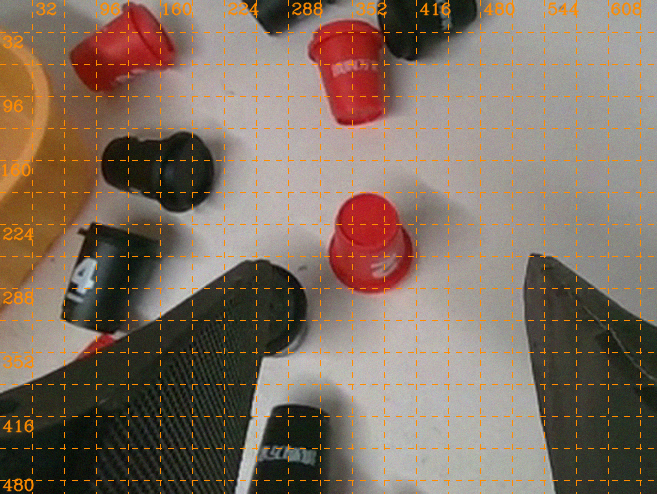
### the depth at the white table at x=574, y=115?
32.8 cm

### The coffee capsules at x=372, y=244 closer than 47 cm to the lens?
Yes

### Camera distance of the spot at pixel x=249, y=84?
36.2 cm

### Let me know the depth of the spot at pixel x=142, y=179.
32.2 cm

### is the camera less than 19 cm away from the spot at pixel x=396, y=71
No

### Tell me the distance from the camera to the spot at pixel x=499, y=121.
33.4 cm

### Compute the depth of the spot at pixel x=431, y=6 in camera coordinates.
32.9 cm

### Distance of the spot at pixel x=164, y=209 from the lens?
32.8 cm

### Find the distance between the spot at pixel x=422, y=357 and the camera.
30.3 cm

